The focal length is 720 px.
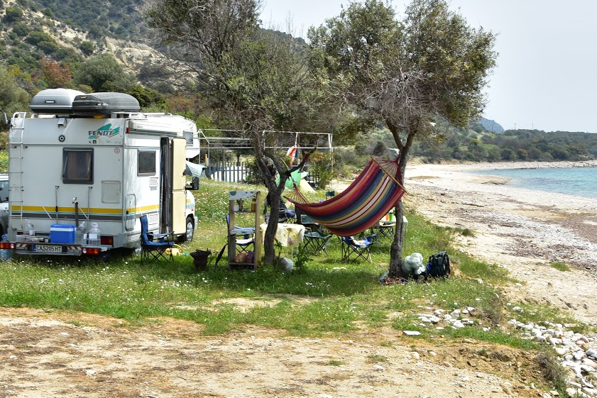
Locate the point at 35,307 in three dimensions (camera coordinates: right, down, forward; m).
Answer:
(-3.41, 1.41, 9.33)

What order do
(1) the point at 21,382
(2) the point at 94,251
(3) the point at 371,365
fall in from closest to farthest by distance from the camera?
(1) the point at 21,382, (3) the point at 371,365, (2) the point at 94,251

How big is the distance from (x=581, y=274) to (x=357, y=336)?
10.1m

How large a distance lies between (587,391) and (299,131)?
619cm

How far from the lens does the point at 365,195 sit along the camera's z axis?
11722 mm

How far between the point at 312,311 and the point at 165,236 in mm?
4771

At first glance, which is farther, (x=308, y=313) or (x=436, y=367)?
(x=308, y=313)

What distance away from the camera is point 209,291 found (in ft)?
35.4

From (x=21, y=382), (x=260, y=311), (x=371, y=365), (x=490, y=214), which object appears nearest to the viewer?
(x=21, y=382)

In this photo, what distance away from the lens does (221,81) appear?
40.1 feet

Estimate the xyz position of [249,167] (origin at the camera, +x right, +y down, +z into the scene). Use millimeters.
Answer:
(-2224, -1403, 32814)

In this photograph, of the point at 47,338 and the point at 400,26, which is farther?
the point at 400,26

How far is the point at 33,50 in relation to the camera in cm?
5718

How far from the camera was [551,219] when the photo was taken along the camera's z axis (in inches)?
1334

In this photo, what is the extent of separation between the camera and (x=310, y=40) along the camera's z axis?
44.5 ft

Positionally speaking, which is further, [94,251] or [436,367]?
[94,251]

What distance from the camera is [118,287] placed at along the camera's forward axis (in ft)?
34.1

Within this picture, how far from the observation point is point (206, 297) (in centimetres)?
1038

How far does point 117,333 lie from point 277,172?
6.42 metres

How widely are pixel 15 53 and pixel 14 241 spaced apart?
46.1m

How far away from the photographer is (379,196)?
11637 mm

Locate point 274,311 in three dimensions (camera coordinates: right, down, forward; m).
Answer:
(-0.33, 1.53, 9.80)

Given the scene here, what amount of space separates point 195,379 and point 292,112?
6.33m
